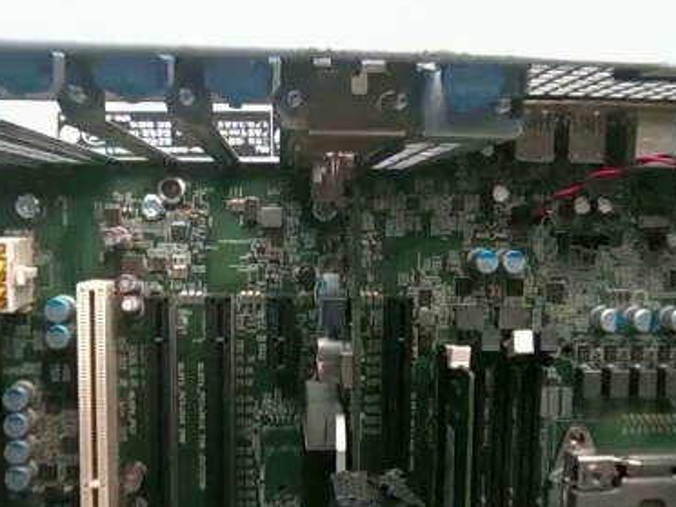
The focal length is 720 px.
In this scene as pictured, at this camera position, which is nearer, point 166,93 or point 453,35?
point 453,35

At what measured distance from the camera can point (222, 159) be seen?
22.3 centimetres

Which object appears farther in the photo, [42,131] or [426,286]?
[426,286]

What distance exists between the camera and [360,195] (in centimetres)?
24.9

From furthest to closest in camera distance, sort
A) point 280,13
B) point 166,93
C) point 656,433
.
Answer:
point 656,433 > point 166,93 > point 280,13

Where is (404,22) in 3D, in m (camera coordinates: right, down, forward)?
(0.009, -0.031, 0.098)

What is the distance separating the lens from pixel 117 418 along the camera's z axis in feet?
0.800

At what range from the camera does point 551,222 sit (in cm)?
24.4

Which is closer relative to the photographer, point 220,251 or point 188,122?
point 188,122

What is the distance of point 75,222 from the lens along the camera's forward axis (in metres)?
0.242

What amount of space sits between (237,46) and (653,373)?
0.698 feet

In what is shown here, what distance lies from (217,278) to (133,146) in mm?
71

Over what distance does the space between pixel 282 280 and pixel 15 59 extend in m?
0.139

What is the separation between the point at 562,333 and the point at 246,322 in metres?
0.113

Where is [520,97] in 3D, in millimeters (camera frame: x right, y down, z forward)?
(36, -31, 143)

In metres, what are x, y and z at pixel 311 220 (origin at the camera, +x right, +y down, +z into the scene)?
(-0.009, -0.011, 0.249)

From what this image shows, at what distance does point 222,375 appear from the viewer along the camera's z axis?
24.7 centimetres

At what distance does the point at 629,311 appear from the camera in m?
0.257

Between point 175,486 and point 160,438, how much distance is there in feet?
0.057

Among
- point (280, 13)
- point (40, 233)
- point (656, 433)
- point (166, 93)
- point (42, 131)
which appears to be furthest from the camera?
point (656, 433)

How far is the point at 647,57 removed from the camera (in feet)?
0.334

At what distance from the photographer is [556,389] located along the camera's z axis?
25.8cm

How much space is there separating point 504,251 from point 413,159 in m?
0.071
